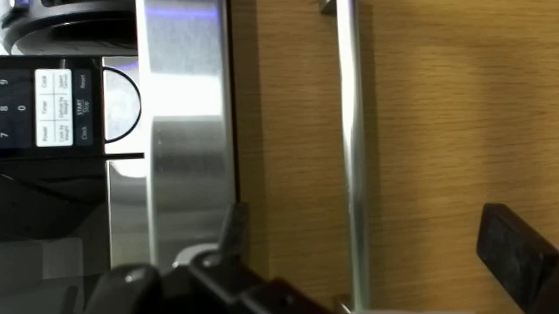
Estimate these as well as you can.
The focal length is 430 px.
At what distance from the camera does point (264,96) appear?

8.1 in

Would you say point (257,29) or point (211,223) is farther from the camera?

Point (257,29)

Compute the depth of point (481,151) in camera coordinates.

8.8 in

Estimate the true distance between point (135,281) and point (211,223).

3.0 in

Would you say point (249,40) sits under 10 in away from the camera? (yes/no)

Yes

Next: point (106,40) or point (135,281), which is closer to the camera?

Point (135,281)

